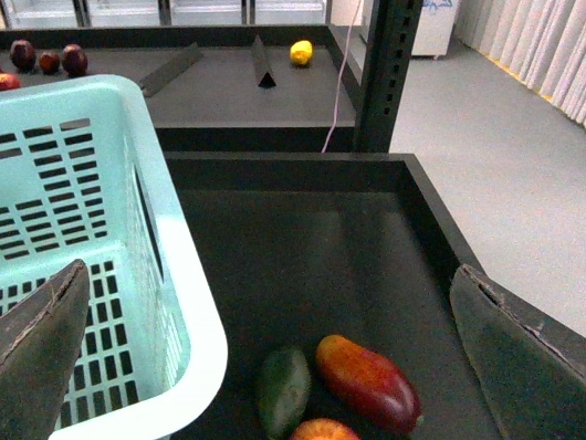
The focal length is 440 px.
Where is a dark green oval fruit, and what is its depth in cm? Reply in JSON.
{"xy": [283, 390], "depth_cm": 45.9}
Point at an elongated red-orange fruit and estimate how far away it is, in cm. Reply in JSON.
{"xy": [366, 379], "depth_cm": 46.4}
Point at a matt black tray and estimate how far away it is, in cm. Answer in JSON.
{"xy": [322, 242], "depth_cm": 71.7}
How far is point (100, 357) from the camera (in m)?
0.402
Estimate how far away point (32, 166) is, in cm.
39.0
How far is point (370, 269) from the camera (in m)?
0.666
